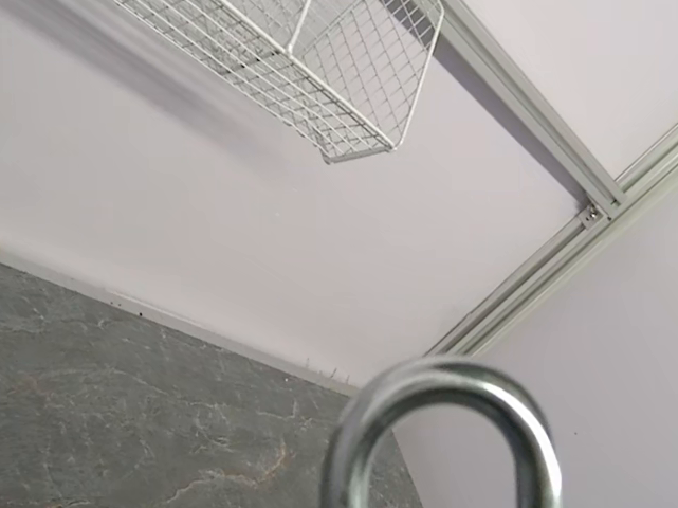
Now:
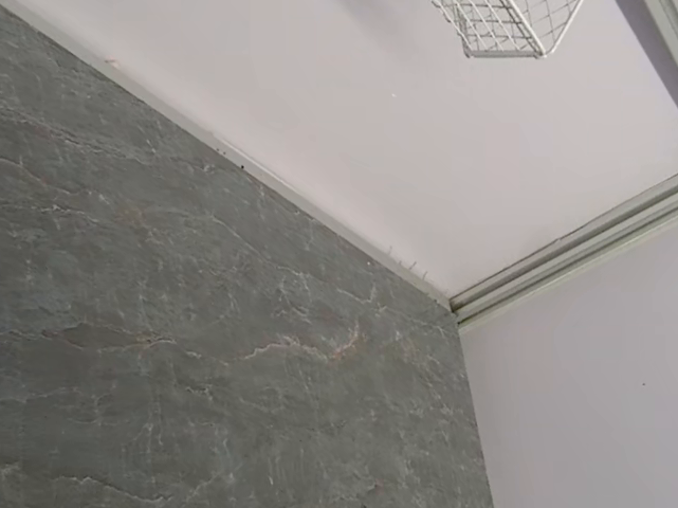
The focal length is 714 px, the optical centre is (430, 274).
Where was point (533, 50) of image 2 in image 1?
[383, 146]
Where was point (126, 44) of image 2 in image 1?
[0, 221]
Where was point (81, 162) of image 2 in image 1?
out of view
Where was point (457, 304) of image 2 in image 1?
hidden
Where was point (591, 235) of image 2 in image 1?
[497, 303]
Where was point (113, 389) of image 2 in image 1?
out of view
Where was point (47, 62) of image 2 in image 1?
out of view
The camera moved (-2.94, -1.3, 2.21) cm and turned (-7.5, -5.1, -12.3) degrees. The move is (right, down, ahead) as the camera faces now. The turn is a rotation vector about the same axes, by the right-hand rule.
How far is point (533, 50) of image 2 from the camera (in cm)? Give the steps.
In image 1: (383, 146)
Lens distortion: small, but non-square pixels can throw off triangulation
Depth ~ 44.6 cm
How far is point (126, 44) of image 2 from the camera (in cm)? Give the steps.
In image 1: (0, 221)
Lens distortion: small, but non-square pixels can throw off triangulation
Depth ~ 57.3 cm
